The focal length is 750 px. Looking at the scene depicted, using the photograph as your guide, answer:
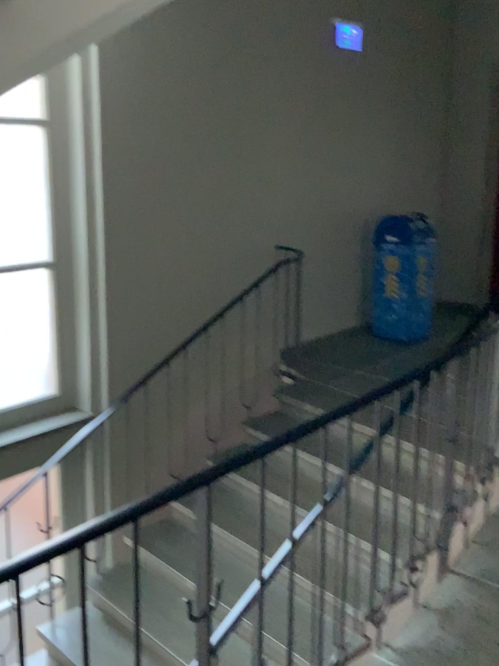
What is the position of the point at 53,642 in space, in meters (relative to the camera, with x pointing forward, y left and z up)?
(4.31, 1.11, -1.74)

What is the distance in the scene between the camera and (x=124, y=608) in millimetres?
4275

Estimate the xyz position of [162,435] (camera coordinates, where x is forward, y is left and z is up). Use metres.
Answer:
(4.93, 0.57, -0.67)

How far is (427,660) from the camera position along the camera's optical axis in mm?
2556

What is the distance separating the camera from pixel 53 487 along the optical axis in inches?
183

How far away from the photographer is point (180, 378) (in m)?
4.87

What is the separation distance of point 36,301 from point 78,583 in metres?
1.68

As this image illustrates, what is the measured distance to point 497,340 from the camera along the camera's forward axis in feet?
11.9

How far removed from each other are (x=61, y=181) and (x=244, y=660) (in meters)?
2.83

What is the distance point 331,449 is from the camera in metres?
4.68

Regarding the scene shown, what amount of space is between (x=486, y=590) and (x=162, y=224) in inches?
115

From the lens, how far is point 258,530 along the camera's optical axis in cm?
437

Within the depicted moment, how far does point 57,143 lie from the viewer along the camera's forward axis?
442cm

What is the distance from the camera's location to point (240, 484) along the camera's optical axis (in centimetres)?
474

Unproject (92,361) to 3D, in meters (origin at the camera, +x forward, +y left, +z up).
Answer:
(4.78, 1.00, -0.18)

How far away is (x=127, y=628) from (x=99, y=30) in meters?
3.17
